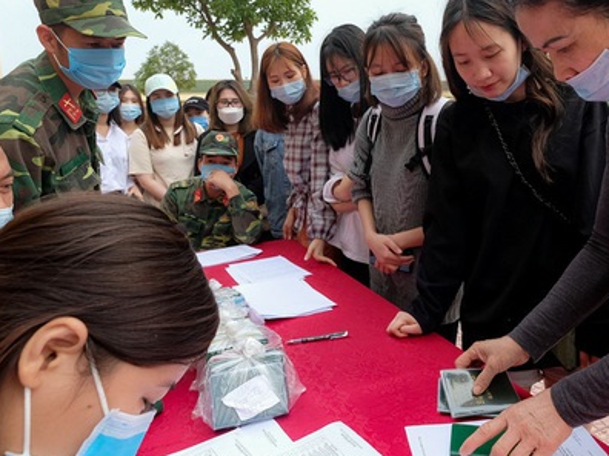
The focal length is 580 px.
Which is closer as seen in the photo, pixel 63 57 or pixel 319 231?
pixel 63 57

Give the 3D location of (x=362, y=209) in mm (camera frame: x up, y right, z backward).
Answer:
(73, 229, -2265)

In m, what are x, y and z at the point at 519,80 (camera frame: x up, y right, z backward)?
(0.41, 0.59, -1.56)

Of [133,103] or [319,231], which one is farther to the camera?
[133,103]

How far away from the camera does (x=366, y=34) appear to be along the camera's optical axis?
2083mm

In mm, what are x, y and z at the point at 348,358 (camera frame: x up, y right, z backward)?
(-324, 112, -1456)

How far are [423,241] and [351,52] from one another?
939mm

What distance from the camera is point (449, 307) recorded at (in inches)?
69.9

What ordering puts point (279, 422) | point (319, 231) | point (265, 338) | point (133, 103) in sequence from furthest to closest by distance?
point (133, 103)
point (319, 231)
point (265, 338)
point (279, 422)

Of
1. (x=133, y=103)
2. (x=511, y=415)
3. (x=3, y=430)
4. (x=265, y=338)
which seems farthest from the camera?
(x=133, y=103)

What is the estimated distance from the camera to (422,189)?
2054mm

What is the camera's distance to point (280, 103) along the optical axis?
2.87 metres

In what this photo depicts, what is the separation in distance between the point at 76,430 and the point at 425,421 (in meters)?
0.67

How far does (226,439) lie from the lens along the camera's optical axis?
3.82ft

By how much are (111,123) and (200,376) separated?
3.30 m

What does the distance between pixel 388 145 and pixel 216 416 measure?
129 cm

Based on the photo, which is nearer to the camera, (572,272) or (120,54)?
(572,272)

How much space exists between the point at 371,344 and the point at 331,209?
3.80 ft

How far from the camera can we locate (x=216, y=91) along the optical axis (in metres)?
3.84

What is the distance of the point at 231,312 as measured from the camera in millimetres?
1636

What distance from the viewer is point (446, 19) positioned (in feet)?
5.24

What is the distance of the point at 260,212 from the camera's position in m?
2.91

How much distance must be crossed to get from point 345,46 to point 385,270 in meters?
0.95
